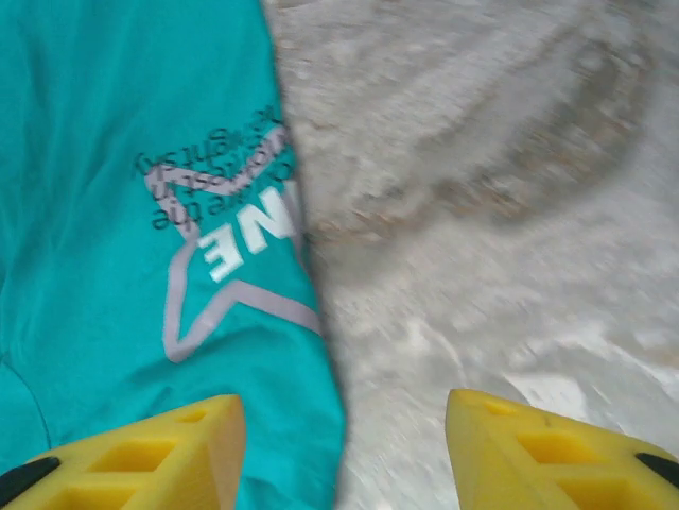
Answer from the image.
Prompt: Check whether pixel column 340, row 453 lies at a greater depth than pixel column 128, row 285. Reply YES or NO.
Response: NO

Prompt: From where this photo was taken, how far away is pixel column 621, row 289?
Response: Looks like 19.0 centimetres.

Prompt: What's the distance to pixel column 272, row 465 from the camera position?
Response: 22.6 centimetres or so.

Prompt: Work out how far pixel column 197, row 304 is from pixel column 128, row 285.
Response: My estimate is 7.0 centimetres.

